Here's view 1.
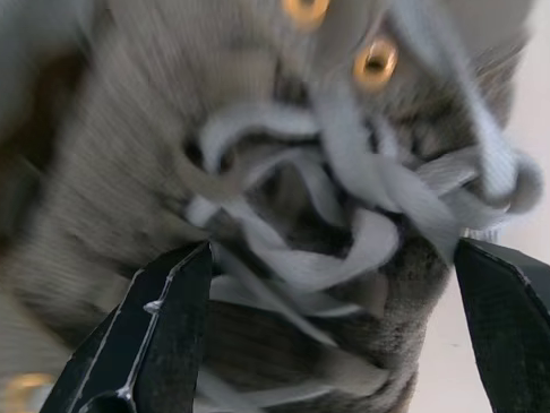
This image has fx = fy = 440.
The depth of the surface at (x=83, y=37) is 3.3 in.
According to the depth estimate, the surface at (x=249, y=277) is 3.9 in from the camera.
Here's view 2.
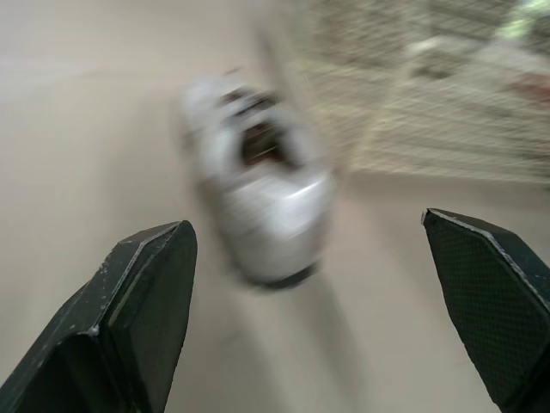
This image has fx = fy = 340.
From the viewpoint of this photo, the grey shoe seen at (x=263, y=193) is 5.8 in away.
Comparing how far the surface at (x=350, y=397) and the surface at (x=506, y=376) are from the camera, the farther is the surface at (x=350, y=397).
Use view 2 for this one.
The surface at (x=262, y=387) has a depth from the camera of 4.8 in.
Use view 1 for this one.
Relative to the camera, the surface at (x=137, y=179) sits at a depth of 3.6 in.
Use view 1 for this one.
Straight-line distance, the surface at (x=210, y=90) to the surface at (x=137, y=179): 0.9 in.
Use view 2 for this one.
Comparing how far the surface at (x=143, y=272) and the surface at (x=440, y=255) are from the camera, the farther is the surface at (x=440, y=255).
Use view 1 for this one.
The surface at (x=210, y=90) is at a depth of 3.3 in.
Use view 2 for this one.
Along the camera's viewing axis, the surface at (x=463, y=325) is 3.2 in out.
